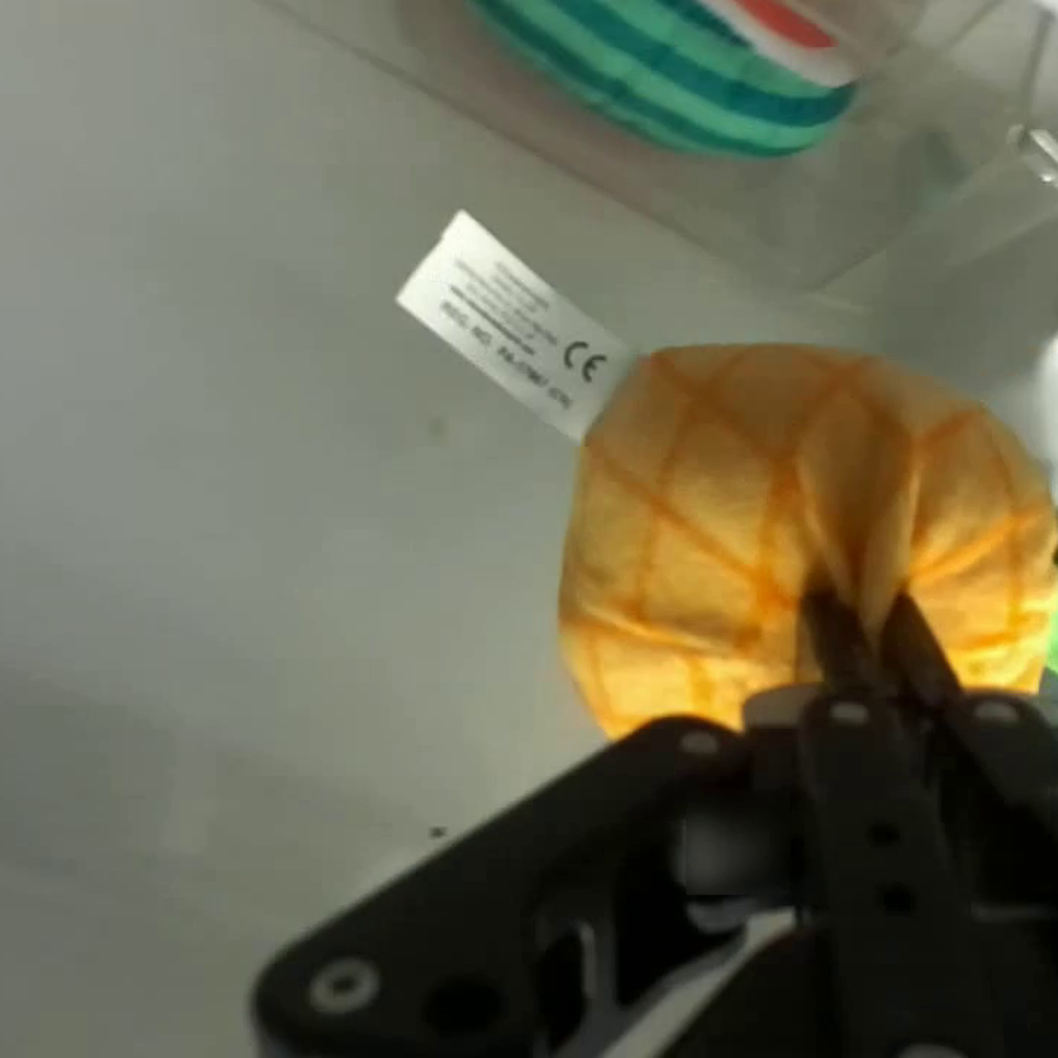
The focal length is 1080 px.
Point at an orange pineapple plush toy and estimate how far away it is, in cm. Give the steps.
Pixel: (791, 472)
Edges: (565, 549), (1054, 508)
Span in the image = √((1054 − 565)² + (549 − 508)²) = 491 px
True span ≈ 7.9 cm
Depth = focal length × true span / span in the image = 1080 × 7.9 / 491 = 17.4 cm
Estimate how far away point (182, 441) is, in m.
0.28
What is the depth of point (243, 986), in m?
0.27
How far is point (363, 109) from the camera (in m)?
0.30
